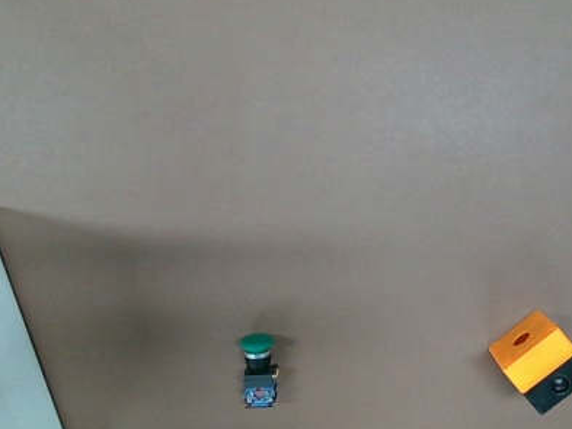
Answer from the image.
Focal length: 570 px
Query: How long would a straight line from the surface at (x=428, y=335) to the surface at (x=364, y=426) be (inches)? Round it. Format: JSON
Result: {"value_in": 5}
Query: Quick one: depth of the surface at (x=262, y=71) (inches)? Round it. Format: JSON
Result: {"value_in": 24}
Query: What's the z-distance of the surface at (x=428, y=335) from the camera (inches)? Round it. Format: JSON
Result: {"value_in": 25}
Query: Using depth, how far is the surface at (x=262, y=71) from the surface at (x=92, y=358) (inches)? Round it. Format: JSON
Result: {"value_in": 15}
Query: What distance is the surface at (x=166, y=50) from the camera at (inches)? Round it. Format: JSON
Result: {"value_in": 25}
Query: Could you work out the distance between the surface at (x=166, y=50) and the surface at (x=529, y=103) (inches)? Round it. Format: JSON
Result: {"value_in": 15}
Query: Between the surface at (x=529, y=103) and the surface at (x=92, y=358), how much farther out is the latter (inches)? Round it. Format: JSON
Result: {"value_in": 4}
